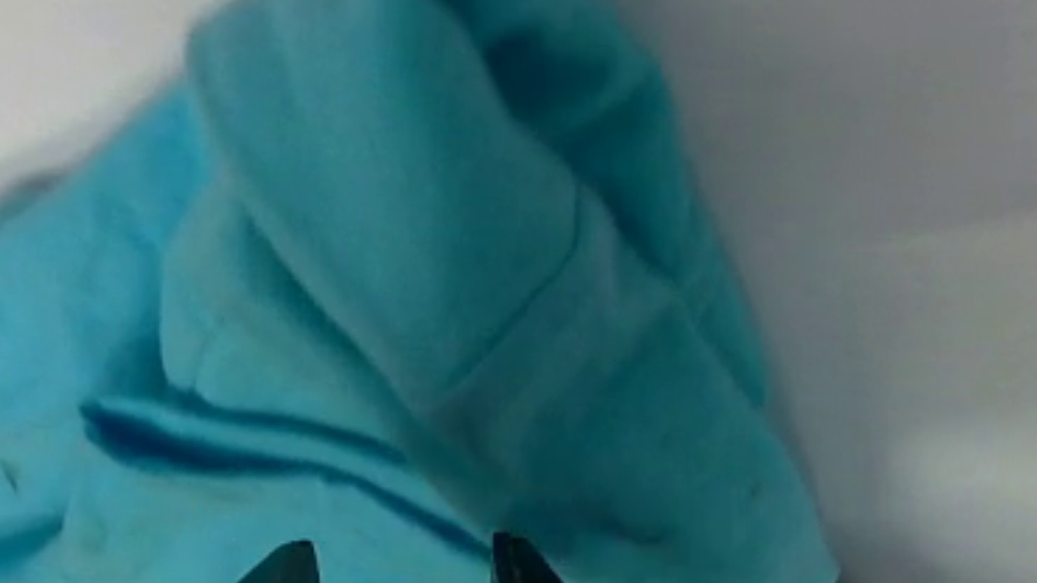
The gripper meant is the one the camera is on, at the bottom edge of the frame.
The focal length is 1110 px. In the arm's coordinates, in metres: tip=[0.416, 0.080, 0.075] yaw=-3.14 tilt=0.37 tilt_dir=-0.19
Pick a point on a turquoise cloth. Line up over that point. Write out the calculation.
Turquoise cloth: at (385, 295)
Going straight down, the gripper lands at: (508, 343)
Error right in the image ≈ -0.002 m
Error up in the image ≈ 0.041 m
Image right, in the arm's axes = (cos(yaw), sin(yaw)) = (cos(-3.14), sin(-3.14)) = (-1.000, -0.002)
Image up, in the arm's axes = (-sin(yaw), cos(yaw)) = (0.002, -1.000)
Move = error right × image right + error up × image up = -0.002 × (-1.000, -0.002) + 0.041 × (0.002, -1.000) = (0.002, -0.041) m
New position = tip + move = (0.416, 0.080) + (0.002, -0.041) = (0.418, 0.039) m
Distance to move = √(0.002² + (-0.041)²) = 0.041 m
Lined up before the move (within 0.02 m)? 0.041 ≥ 0.02, so no
